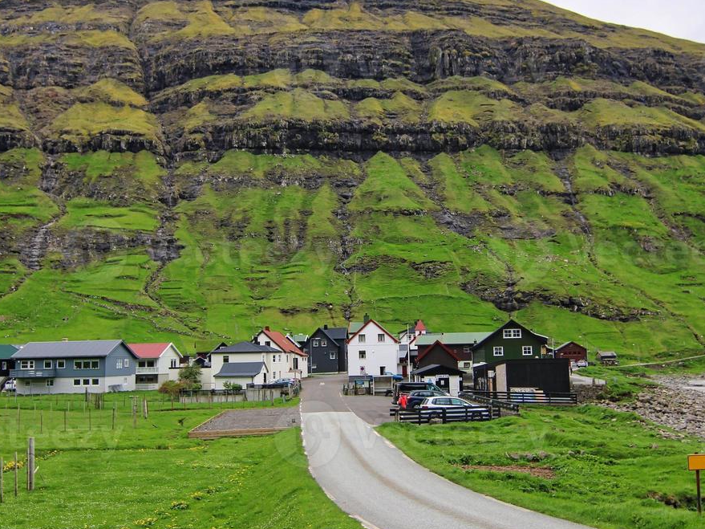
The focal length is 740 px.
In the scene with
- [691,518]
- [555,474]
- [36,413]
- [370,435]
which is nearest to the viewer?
[691,518]

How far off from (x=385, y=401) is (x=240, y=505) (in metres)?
47.4

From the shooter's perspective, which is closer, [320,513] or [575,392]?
[320,513]

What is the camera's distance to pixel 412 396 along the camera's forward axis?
60.1 m

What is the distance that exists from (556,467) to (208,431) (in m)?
32.2

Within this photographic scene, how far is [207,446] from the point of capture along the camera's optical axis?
47530mm

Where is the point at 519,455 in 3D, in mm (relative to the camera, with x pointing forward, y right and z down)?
(33592, 7662, 8809)

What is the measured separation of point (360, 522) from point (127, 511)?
1168 centimetres

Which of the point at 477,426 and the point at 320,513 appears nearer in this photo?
the point at 320,513

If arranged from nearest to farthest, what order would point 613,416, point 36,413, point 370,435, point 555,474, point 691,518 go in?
point 691,518 < point 555,474 < point 370,435 < point 613,416 < point 36,413

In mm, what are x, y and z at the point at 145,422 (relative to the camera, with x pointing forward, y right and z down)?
(63901, -17893, 13782)

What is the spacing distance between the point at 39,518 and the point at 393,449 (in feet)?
57.8

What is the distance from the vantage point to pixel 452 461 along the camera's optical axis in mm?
33475

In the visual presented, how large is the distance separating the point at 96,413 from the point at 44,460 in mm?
31777

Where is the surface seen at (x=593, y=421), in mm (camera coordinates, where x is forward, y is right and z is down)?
(54837, 18105, 11864)

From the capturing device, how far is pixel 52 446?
48.3 meters

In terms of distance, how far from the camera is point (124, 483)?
34665 mm

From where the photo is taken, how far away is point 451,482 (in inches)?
1133

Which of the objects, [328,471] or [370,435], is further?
[370,435]

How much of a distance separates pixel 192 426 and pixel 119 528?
35188 millimetres

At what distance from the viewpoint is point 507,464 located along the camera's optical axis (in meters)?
32.4

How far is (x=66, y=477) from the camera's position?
120ft

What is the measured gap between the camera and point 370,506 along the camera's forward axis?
23860mm
